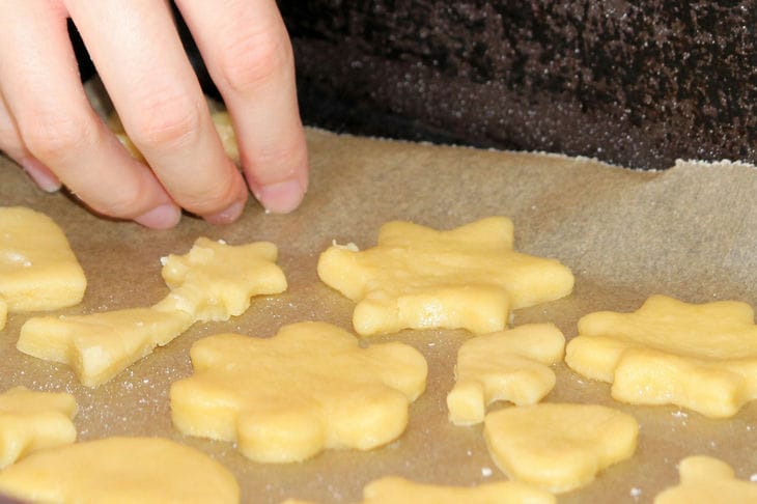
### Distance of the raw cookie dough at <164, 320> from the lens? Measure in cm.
Approximately 39.8 cm.

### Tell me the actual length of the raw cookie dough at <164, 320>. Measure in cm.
Roughly 6.0 cm at its longest.

